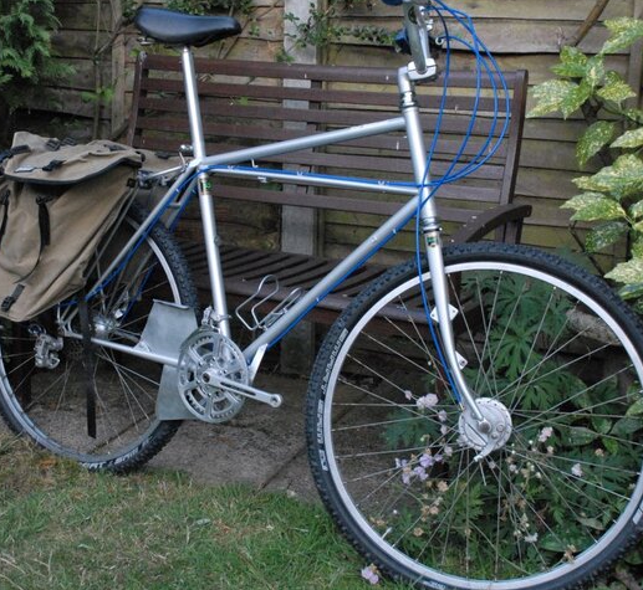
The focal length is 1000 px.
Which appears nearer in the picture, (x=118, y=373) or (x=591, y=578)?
(x=591, y=578)

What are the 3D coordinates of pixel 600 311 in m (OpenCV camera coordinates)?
(0.66, 0.04, 2.37)

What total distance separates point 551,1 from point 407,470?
176 centimetres

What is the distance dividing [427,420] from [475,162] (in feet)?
2.58

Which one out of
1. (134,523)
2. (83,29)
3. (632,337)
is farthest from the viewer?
(83,29)

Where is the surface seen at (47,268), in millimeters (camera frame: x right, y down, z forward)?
(-837, -80, 3045)

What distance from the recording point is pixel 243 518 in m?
2.92

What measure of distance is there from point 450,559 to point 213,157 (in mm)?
1349

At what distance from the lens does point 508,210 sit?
3.03 m

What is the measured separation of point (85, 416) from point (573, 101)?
204 centimetres

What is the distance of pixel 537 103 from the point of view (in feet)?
10.7

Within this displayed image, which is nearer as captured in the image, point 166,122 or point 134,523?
point 134,523

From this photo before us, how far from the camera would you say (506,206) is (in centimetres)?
308

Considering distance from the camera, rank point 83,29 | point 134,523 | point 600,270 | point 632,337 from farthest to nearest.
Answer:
point 83,29 → point 600,270 → point 134,523 → point 632,337

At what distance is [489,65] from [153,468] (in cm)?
183

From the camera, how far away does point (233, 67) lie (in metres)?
3.75

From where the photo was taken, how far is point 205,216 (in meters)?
3.00

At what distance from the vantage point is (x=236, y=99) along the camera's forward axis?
12.9 ft

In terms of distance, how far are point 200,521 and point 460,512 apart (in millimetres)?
751

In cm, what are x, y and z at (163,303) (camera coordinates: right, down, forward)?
(-49, 3, 308)

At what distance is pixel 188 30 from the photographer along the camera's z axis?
9.66 ft

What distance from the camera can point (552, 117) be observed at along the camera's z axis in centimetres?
350

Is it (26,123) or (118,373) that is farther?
(26,123)
